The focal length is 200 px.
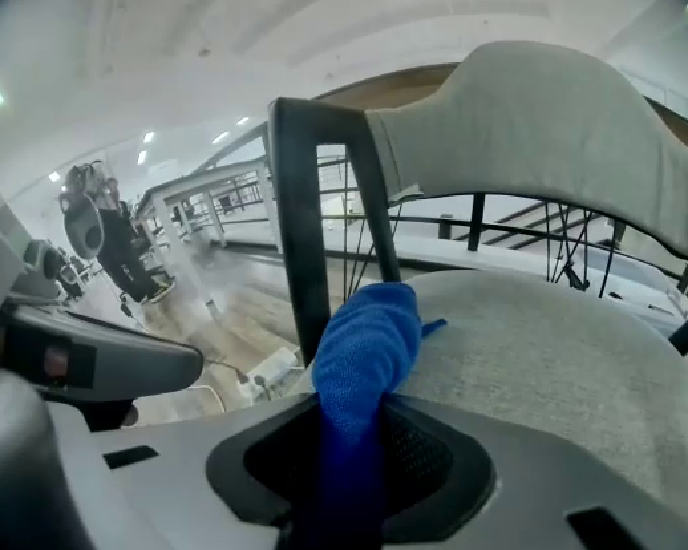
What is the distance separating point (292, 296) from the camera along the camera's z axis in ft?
0.52

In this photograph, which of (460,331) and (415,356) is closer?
(415,356)

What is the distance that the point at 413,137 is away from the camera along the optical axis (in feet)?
0.69

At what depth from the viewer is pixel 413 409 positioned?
2.76 inches

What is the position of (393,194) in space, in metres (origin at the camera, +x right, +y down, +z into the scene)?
(0.059, -0.097, 0.232)

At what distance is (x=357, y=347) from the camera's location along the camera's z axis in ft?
0.33

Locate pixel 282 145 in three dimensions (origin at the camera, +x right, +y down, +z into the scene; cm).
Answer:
(-4.1, -8.7, 12.2)

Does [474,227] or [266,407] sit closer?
[266,407]

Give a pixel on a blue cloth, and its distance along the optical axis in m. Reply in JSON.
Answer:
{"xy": [363, 356], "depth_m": 0.098}

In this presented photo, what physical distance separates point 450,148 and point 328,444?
0.33 meters

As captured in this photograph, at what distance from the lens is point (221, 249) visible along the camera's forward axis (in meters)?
2.18

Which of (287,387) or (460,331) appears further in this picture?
(287,387)

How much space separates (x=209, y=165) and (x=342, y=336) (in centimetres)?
259.3

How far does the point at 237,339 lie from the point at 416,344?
914 mm

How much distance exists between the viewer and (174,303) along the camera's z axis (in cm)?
127.5

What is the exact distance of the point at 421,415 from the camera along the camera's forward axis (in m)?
0.07

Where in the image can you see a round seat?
(562, 367)

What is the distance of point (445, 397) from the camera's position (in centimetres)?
10.0
